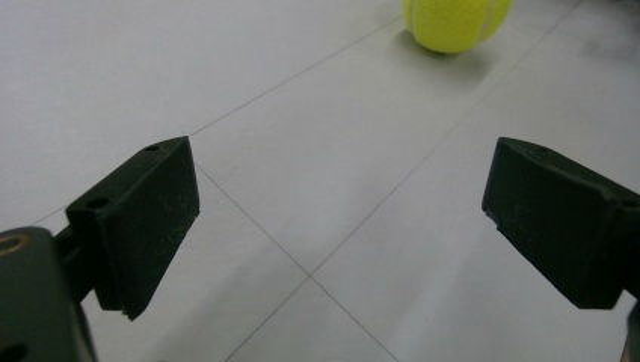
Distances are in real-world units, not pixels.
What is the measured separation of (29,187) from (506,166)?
179 mm

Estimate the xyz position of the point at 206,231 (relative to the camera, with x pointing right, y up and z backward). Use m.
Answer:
(-0.045, -0.021, -0.131)

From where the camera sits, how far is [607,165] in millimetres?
184

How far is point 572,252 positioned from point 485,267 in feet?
0.25

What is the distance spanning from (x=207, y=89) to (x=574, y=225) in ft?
0.57

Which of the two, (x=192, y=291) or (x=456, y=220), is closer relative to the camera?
(x=192, y=291)

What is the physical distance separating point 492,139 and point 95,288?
7.57 inches

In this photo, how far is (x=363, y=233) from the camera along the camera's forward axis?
14.0 centimetres

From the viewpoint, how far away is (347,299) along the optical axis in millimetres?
122

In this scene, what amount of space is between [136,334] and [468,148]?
0.17m

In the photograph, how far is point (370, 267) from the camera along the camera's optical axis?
131 millimetres

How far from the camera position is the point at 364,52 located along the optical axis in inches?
8.66

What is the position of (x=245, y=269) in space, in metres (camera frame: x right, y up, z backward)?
(-0.028, -0.034, -0.124)

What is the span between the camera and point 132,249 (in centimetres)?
6.6

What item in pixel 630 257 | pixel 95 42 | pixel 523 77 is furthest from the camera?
pixel 523 77

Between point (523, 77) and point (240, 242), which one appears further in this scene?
point (523, 77)

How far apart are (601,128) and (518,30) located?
11.1 cm

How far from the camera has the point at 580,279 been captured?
0.07 m

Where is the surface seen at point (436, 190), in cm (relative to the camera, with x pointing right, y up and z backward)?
(5.7, -0.5, -15.8)

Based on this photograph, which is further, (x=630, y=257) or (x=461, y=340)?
(x=461, y=340)

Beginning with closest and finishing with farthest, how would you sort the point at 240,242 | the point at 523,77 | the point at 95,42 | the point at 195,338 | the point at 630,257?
the point at 630,257
the point at 195,338
the point at 240,242
the point at 95,42
the point at 523,77

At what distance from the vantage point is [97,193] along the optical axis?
65mm

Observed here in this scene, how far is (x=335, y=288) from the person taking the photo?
0.12m
